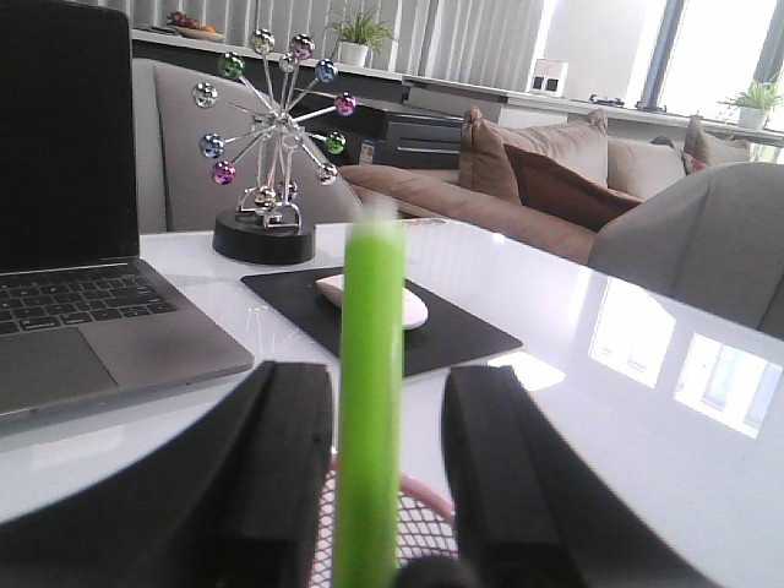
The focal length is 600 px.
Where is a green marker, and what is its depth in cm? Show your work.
Position in the image: (371, 343)
Endpoints: (340, 399), (400, 401)
Span in pixels = sqrt((400 - 340)**2 + (401 - 399)**2) = 60 px
True span ~ 1.1 cm
Depth = focal length * true span / span in pixels = 600 * 1.1 / 60 = 11.0 cm
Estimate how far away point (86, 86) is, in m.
0.48
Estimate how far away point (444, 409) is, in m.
0.11
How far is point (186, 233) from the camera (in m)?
0.65
